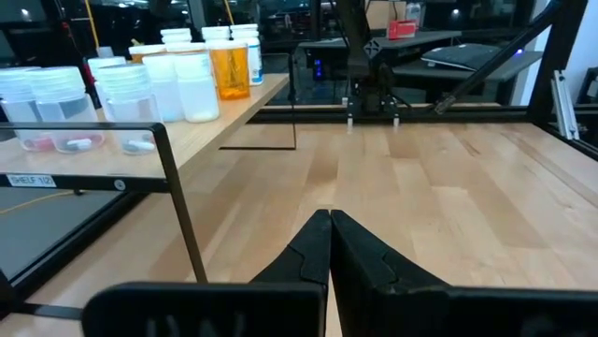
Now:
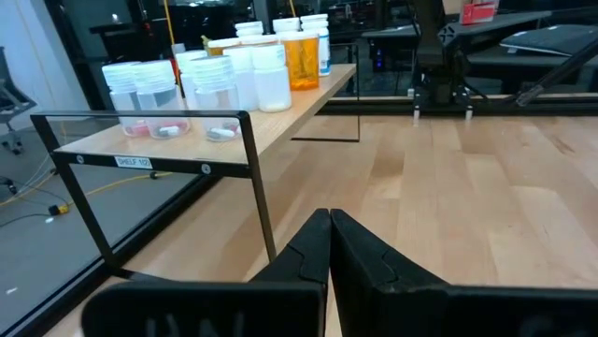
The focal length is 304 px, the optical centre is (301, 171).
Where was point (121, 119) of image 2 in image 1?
[17, 132]
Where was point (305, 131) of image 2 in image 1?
[241, 140]
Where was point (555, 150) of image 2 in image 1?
[466, 153]
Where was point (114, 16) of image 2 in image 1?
[24, 12]
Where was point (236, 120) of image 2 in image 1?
[150, 132]
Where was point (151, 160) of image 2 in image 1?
[54, 177]
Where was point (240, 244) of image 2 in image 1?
[170, 262]
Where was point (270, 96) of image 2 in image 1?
[196, 106]
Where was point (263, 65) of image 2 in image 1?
[187, 75]
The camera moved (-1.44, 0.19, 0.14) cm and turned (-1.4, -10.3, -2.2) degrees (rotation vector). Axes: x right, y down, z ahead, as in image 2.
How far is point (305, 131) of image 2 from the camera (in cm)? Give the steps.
In image 1: (241, 140)
Lens distortion: small
Without the rotation = (241, 140) rotated by (1.4, 10.3, 2.2) degrees = (298, 132)
Parallax in x = 298 − 305 = -7 px, too small to triangulate
Estimated depth ≈ 66.9 cm
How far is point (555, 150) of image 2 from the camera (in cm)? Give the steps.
In image 1: (466, 153)
Lens distortion: small
Without the rotation = (466, 153) rotated by (1.4, 10.3, 2.2) degrees = (547, 151)
Parallax in x = 547 − 555 = -8 px, too small to triangulate
Estimated depth ≈ 47.6 cm
